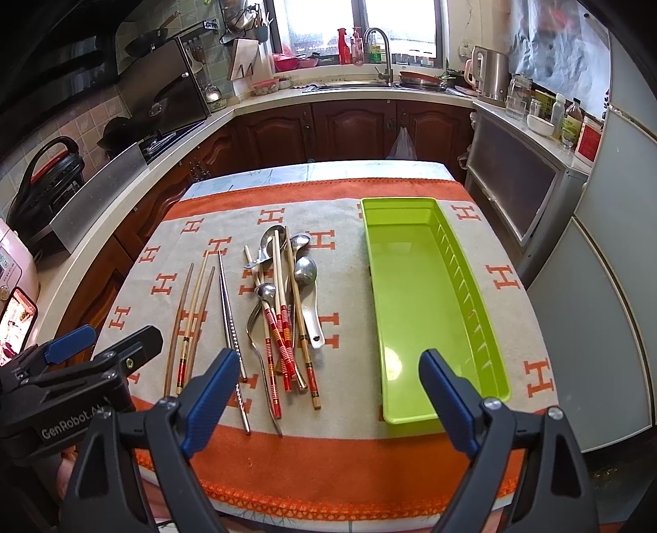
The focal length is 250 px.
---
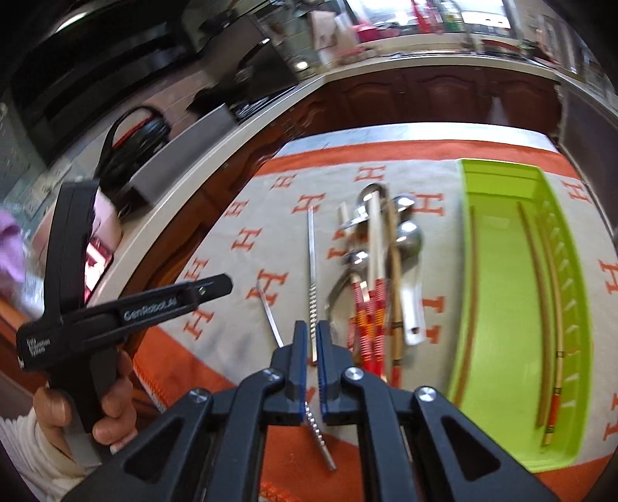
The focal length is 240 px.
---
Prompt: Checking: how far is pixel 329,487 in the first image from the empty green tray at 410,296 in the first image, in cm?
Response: 23.1

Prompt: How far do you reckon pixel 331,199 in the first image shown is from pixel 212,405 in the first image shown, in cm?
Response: 41.6

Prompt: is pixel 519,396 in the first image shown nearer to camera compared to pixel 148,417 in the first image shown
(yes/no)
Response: no

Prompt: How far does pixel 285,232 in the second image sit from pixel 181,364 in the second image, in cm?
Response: 23.5

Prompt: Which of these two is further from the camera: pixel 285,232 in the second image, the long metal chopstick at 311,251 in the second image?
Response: pixel 285,232 in the second image

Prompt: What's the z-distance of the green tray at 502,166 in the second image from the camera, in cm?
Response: 19.1

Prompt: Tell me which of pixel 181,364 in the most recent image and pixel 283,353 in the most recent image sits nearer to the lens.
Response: pixel 283,353 in the most recent image

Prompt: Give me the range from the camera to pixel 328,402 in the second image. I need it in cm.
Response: 6.9

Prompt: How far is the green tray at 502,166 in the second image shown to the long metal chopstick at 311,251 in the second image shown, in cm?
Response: 26.5

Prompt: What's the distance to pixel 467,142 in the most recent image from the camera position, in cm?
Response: 30.2

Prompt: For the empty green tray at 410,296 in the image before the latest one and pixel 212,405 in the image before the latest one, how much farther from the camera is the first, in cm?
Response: 21.2

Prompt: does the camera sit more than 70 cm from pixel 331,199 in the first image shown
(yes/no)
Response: no

